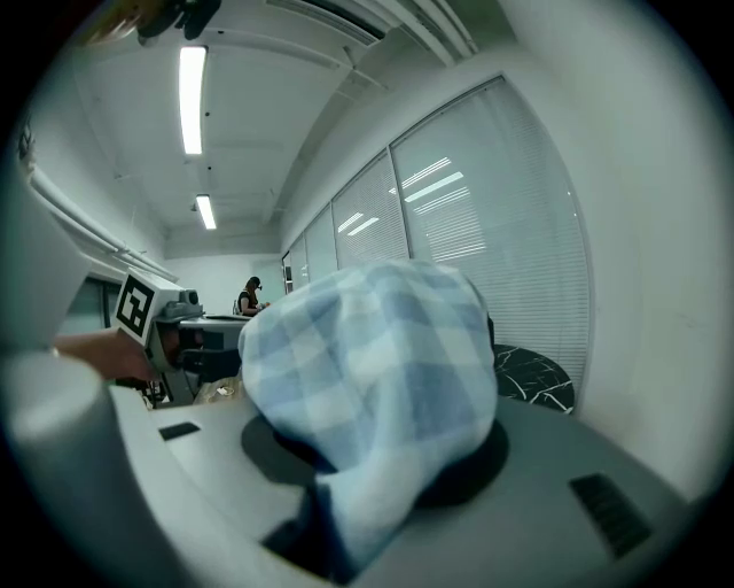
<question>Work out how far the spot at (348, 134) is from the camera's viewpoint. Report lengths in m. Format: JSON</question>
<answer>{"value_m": 1.681}</answer>
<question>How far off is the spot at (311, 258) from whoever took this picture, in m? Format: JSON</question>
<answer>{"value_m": 2.795}</answer>
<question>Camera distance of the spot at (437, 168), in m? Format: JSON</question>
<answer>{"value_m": 1.017}</answer>
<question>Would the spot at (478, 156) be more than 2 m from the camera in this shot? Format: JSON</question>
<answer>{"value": false}</answer>
